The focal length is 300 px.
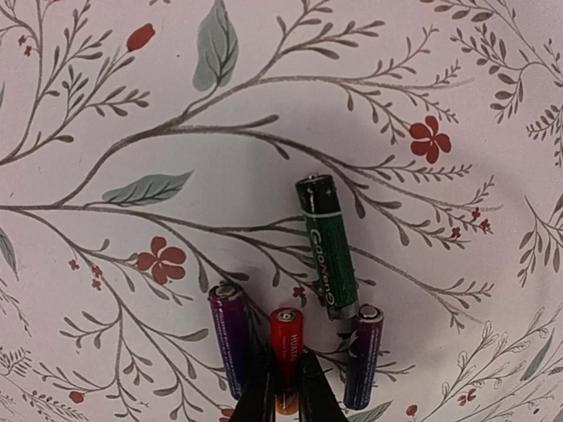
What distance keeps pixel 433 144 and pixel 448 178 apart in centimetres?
1.2

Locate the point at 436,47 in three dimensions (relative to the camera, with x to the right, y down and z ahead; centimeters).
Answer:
(4.8, -5.1, 7.6)

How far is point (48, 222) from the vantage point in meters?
0.08

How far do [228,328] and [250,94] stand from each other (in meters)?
0.07

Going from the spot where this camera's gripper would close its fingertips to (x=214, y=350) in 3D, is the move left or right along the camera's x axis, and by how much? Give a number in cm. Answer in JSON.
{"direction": "left", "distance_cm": 2.5}

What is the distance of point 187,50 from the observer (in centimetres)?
7.4

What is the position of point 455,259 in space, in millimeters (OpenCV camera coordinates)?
(60, 18, 91)

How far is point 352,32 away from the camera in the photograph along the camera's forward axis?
0.07 metres

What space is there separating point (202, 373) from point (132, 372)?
30mm

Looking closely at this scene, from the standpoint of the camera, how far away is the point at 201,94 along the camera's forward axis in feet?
0.25

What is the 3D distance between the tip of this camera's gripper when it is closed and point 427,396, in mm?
72

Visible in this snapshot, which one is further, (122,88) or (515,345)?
(515,345)

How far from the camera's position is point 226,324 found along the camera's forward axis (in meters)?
0.08

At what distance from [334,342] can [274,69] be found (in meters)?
0.09

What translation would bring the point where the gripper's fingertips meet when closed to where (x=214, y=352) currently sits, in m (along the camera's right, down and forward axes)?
(-0.025, -0.003, 0.000)

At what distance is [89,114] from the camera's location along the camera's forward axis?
0.07 meters

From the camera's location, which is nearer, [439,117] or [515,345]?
[439,117]

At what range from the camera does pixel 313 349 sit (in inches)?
3.75

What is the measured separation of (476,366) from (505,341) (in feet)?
0.06

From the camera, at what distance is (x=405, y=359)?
0.326 feet

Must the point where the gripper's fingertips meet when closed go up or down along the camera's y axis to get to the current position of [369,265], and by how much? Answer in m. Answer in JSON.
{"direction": "up", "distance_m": 0.035}

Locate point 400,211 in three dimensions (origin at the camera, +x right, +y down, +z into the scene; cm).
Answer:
(3.6, 0.1, 8.7)

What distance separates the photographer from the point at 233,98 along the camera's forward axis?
3.05 inches

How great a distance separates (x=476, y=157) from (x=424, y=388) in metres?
0.10
